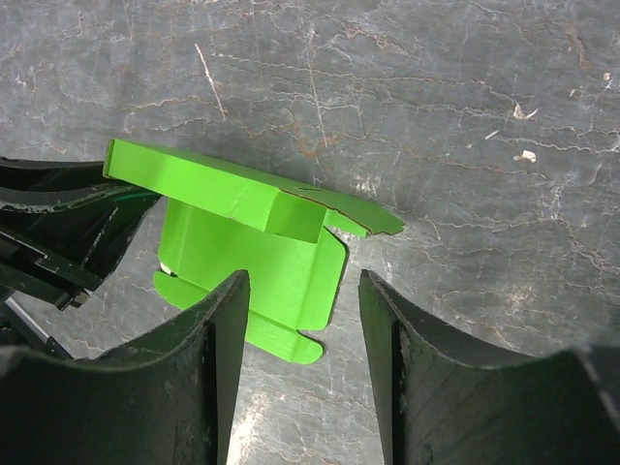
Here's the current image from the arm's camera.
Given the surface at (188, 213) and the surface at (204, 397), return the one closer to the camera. the surface at (204, 397)
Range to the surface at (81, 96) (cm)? 36.1 cm
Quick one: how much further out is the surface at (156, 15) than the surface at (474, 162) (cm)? 9.5 cm
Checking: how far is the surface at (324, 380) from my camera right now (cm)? 27.1 cm
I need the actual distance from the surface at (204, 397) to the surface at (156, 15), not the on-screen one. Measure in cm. 33.7 cm
